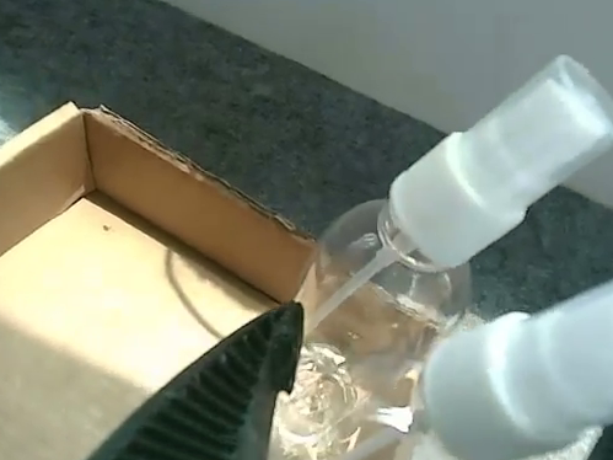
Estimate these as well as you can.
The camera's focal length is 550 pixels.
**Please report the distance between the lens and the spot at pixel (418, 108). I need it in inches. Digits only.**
11.6

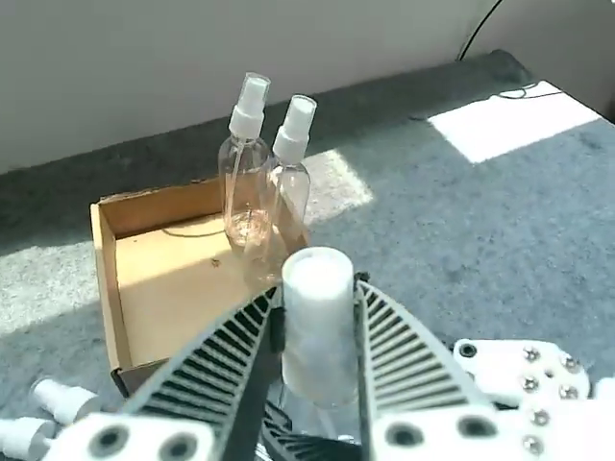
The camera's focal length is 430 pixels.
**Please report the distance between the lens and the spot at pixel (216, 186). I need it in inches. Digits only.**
15.0

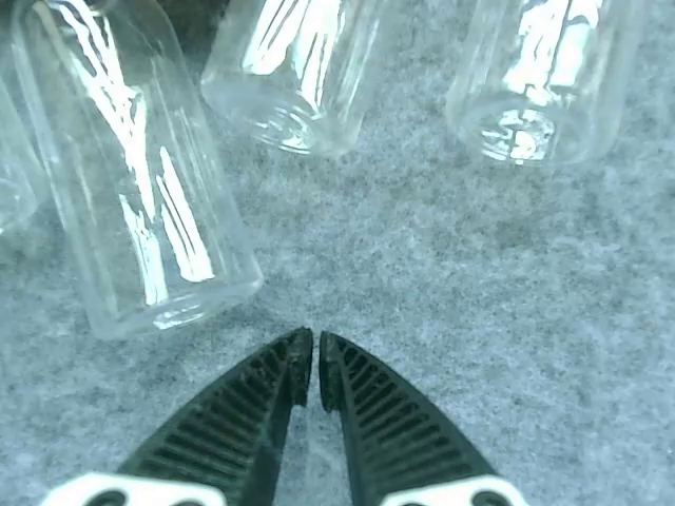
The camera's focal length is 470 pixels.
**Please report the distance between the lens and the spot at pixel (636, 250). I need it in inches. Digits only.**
5.4

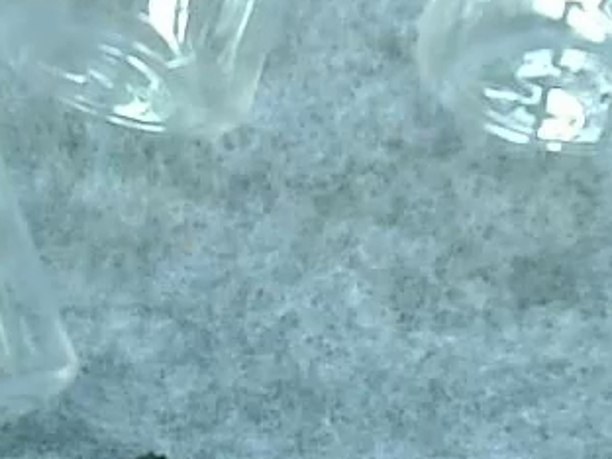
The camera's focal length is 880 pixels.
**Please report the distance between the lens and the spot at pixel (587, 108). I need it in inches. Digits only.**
5.8

